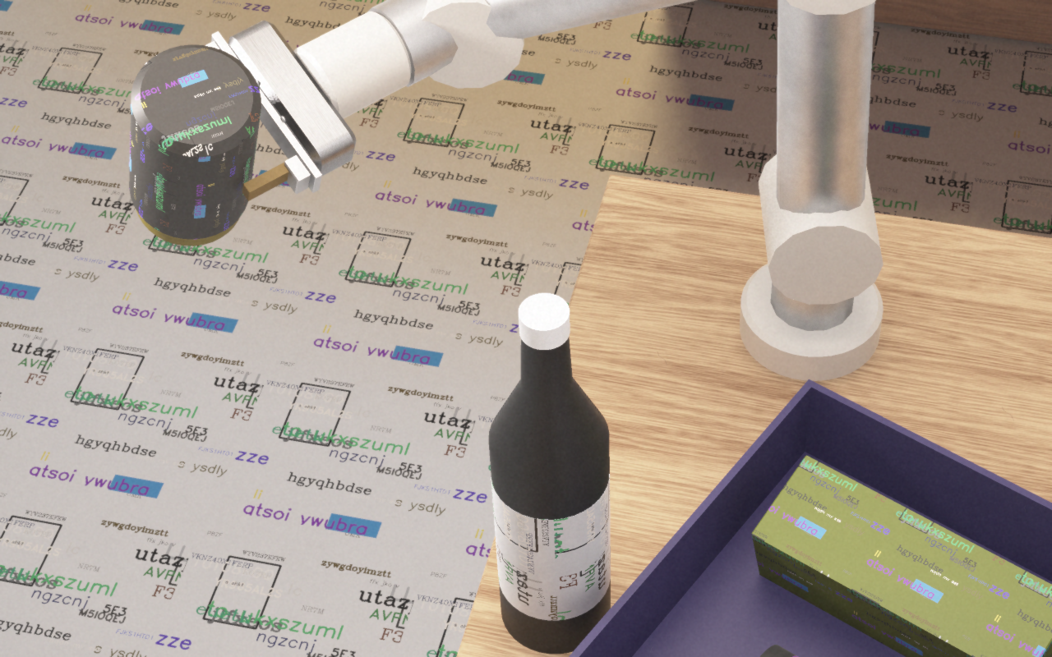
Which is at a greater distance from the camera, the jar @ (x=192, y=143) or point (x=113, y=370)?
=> Point (x=113, y=370).
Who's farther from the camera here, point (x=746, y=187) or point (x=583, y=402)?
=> Point (x=746, y=187).
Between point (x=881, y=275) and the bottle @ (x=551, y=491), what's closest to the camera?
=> The bottle @ (x=551, y=491).
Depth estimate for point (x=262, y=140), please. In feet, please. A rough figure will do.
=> Roughly 10 feet.
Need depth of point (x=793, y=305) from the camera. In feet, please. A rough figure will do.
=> Roughly 5 feet.
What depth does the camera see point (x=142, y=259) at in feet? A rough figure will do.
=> Roughly 9 feet.
